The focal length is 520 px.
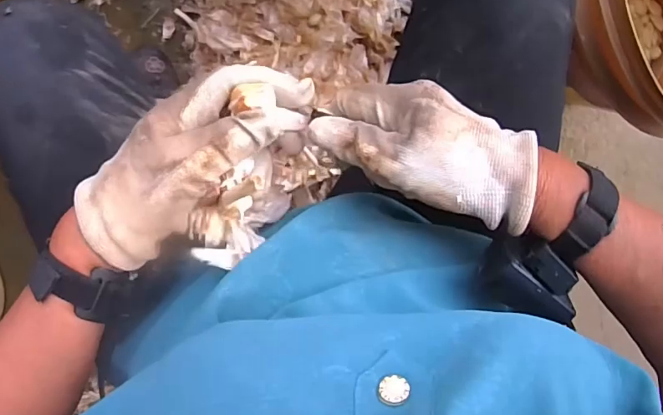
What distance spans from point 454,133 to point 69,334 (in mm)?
252

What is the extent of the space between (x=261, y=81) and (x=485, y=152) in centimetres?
13.3

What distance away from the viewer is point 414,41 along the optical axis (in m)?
0.393

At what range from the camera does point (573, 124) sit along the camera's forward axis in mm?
815

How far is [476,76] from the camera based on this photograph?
0.341 meters

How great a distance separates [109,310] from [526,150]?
268 millimetres

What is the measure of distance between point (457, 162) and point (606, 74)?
348 mm

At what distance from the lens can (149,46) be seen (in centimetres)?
72.4

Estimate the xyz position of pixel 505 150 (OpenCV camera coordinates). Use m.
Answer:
(0.098, -0.029, 0.272)

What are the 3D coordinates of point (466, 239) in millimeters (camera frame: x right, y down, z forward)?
(95, 23, 347)

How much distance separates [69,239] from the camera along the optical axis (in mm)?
273

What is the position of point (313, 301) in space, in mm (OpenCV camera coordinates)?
(-9, 55, 301)

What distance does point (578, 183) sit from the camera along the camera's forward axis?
267 millimetres

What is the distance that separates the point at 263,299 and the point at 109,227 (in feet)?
0.329

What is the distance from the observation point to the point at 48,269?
0.272 meters

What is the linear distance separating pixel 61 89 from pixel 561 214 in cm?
34.6

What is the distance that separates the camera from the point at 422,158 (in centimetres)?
27.3

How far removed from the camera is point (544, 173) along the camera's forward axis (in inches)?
10.60
